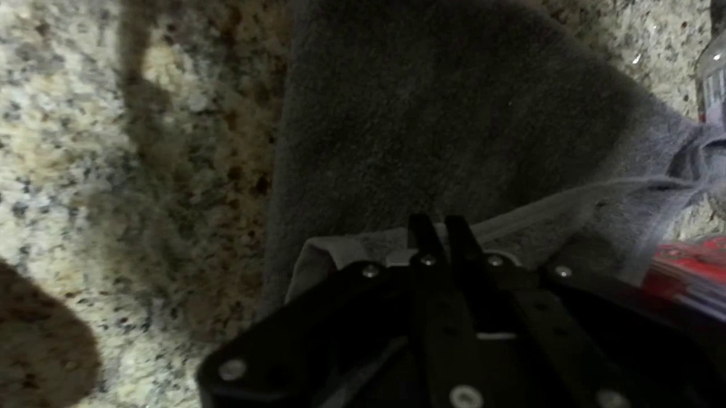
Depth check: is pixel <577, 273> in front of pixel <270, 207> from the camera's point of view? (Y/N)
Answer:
Y
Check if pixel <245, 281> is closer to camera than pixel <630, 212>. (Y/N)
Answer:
Y
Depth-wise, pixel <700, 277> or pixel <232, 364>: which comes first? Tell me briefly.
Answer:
Pixel <232, 364> is nearer the lens.
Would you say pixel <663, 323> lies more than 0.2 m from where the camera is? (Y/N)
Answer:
N
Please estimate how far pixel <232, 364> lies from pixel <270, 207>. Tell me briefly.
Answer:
They're about 0.154 m apart.
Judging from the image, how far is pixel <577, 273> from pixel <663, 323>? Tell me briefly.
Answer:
Best guess: 0.025 m.
